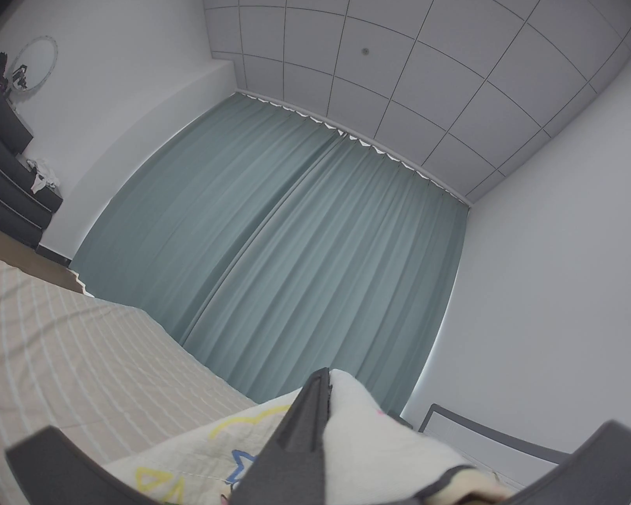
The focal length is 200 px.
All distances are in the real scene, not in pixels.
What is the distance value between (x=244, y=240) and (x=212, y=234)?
279 millimetres

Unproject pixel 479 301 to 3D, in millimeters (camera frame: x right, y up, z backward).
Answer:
(1142, -326, -1130)

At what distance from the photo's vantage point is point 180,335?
1.243m

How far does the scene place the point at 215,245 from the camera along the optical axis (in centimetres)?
151.2

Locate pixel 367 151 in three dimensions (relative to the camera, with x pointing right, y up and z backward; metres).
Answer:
(0.558, 1.122, -2.067)

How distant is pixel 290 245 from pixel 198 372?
106.6cm

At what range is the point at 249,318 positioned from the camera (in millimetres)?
1347

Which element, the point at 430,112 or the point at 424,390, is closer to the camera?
the point at 424,390

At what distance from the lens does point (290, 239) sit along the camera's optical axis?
1.599 meters

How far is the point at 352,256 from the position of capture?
1.590 meters

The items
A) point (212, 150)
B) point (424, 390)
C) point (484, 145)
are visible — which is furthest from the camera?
point (212, 150)

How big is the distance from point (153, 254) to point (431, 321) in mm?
2368

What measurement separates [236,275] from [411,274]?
4.586 feet

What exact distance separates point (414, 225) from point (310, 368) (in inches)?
59.62

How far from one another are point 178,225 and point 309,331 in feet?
4.555

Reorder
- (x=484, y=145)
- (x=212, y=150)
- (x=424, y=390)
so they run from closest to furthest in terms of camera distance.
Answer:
(x=424, y=390) → (x=484, y=145) → (x=212, y=150)

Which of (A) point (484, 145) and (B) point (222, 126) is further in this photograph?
(B) point (222, 126)

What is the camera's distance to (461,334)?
3.710 feet

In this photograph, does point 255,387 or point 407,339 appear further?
point 407,339

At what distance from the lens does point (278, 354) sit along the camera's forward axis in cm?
128.0

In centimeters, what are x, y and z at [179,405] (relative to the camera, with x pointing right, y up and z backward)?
(-52.0, -55.7, -55.2)

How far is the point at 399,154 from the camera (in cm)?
202.5

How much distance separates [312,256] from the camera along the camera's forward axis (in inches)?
61.38
